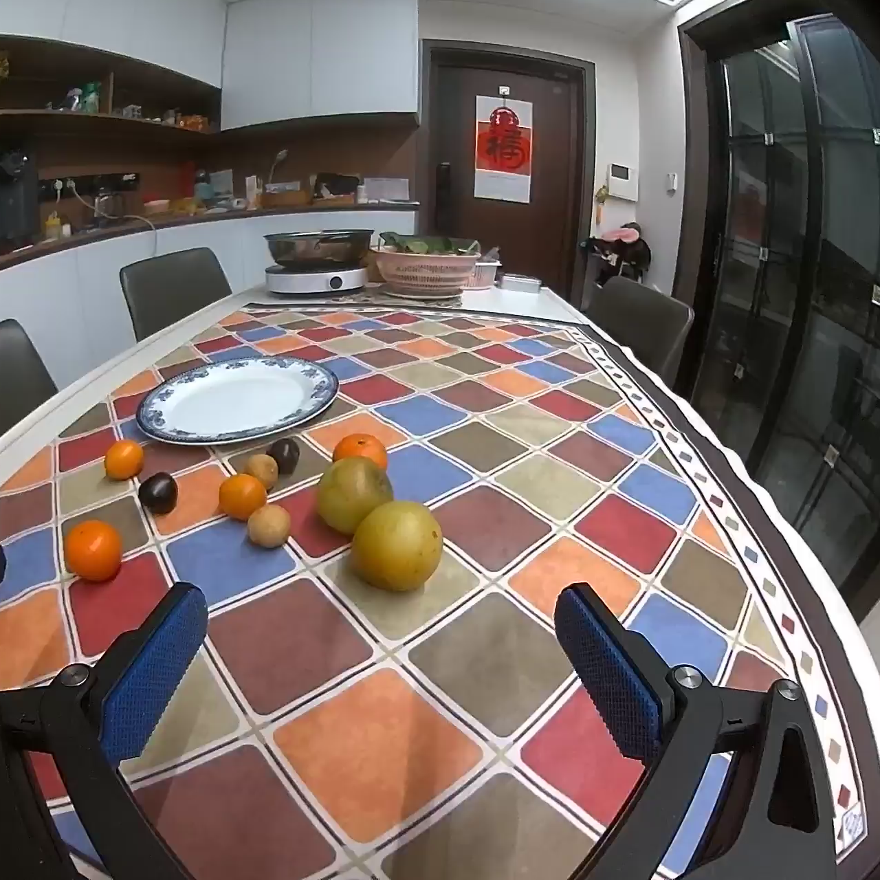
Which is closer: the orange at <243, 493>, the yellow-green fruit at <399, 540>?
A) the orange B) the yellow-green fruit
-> B)
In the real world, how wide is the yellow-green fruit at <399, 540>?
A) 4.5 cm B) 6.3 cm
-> A)
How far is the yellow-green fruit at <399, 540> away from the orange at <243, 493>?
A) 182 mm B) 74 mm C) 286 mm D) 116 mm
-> D)
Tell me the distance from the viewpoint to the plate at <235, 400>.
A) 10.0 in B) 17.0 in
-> B)
